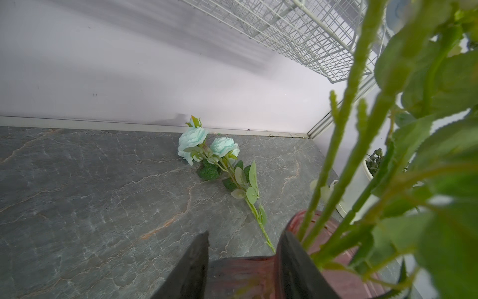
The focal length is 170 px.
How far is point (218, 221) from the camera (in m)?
0.314
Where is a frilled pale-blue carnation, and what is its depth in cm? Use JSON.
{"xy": [223, 144], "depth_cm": 35.5}
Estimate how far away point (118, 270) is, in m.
0.211
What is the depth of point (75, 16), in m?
0.212
